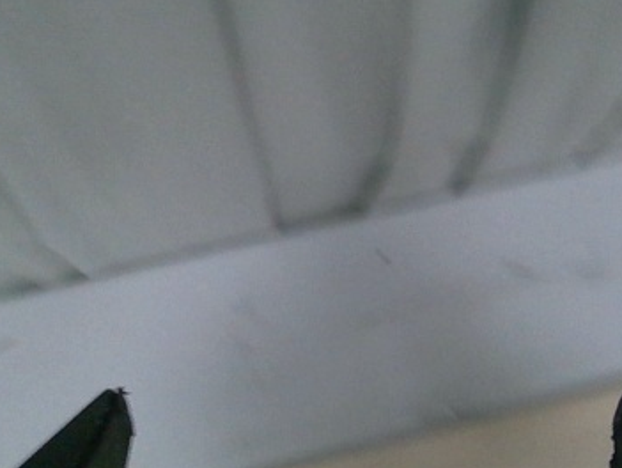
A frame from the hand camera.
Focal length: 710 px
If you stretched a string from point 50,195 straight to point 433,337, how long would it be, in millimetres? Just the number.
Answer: 195
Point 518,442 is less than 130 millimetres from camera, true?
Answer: No.
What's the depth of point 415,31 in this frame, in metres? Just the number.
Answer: 0.282
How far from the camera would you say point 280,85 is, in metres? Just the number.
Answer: 0.296
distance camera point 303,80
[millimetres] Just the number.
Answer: 298
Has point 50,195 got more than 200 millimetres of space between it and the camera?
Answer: Yes.
